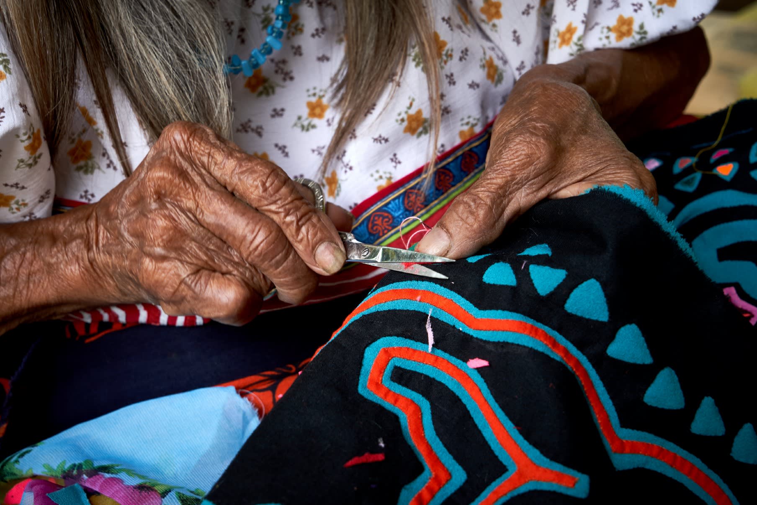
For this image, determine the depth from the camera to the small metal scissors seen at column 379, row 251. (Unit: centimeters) It's about 34.4 centimeters away.
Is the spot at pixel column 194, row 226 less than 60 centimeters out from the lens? Yes
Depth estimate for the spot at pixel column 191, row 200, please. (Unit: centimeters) 35.6 centimeters, roughly.
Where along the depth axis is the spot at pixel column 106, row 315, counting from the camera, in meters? The spot at pixel column 106, row 315 sits about 0.425 meters away.
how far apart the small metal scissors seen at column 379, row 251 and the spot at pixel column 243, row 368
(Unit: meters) About 0.127 meters, straight-line.
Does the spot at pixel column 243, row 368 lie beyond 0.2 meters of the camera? Yes
